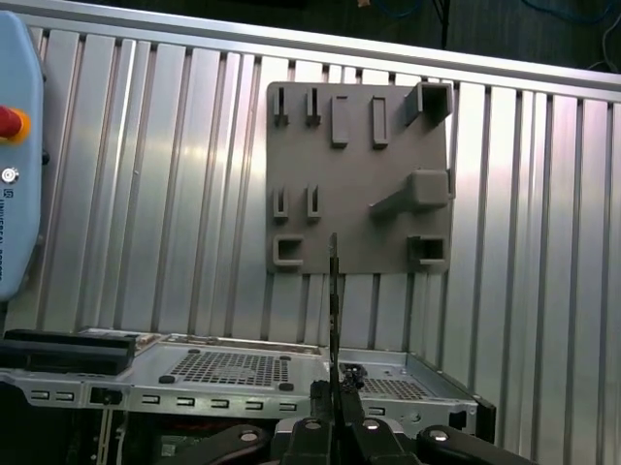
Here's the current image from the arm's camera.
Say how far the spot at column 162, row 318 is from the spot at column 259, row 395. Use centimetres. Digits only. 20.4
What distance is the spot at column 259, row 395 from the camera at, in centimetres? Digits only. 25.0
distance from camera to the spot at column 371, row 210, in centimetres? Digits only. 42.4
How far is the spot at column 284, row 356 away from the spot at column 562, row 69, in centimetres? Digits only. 47.4
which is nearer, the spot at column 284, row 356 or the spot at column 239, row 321 spot at column 284, row 356
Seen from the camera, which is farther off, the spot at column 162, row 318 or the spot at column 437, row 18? spot at column 437, row 18
